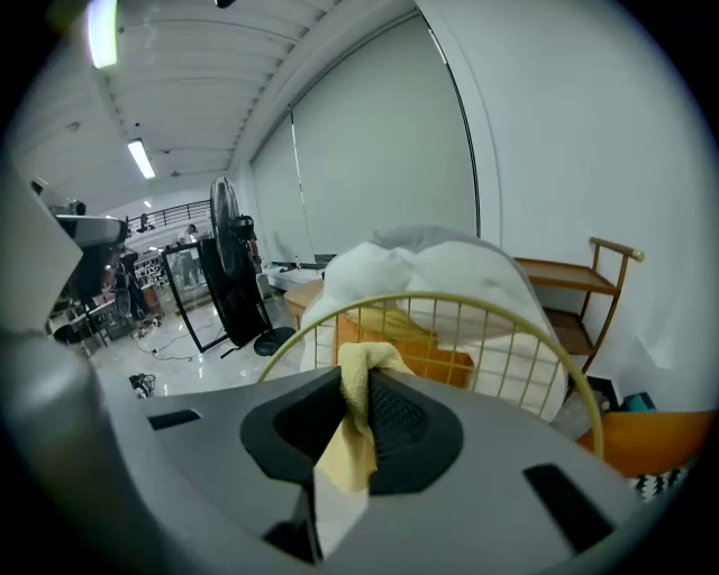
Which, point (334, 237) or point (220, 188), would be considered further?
point (334, 237)

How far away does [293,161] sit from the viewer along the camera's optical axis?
5.542ft

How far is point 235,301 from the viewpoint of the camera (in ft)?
4.402

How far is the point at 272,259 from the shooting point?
307.8cm

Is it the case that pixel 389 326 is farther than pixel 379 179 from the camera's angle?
No

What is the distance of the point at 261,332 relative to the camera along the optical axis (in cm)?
158.5

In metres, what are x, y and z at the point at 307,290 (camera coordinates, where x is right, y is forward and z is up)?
(-0.418, 1.305, -0.048)

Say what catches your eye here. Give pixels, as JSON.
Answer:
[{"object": "yellow cloth", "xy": [349, 443]}]

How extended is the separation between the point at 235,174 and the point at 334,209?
3097mm

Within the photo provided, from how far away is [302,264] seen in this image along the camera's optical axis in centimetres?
231.3

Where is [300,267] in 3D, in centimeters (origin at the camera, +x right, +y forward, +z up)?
(-86.4, 237.3, 23.8)

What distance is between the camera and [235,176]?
2757 millimetres

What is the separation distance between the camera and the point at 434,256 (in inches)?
12.75

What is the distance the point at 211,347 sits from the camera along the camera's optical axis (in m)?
1.337

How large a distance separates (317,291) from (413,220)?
0.857 m

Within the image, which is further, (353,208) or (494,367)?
(353,208)

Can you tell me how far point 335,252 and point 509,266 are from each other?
161.9cm

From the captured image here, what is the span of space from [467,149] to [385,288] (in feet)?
3.127
